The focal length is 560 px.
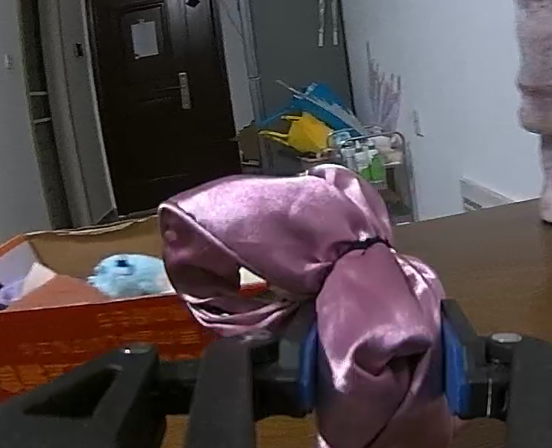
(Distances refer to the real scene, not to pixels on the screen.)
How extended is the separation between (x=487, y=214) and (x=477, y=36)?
0.794m

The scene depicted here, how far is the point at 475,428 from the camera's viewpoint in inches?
9.57

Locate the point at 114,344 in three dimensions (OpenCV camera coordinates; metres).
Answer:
(-0.097, 0.071, 0.314)

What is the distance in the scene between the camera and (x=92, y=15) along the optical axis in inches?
175.89

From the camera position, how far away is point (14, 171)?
9.806 feet

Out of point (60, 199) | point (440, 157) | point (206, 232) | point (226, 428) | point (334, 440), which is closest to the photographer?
point (226, 428)

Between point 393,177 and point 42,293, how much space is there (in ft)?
5.838

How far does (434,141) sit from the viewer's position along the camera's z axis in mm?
1704

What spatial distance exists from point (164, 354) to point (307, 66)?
2.824m

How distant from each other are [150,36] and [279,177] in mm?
4804

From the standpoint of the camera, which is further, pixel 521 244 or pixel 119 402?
pixel 521 244

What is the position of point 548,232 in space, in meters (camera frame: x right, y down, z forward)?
(0.257, 0.011, 0.485)

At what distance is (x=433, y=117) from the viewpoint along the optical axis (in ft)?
5.459

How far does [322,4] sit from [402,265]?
9.904 feet

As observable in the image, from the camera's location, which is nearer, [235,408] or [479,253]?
[235,408]

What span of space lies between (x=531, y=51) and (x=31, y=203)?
3.265m

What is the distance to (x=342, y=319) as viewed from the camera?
12.2 cm

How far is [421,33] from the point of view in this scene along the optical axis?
64.16 inches

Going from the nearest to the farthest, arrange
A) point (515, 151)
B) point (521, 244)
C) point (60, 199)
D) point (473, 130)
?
point (521, 244) → point (515, 151) → point (473, 130) → point (60, 199)

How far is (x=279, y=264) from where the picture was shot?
0.487ft

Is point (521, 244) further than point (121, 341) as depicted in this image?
Yes

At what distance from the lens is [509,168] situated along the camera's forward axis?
118.7 cm

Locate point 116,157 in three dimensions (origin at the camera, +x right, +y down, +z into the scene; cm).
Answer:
(-142.4, -56.0, 477.2)
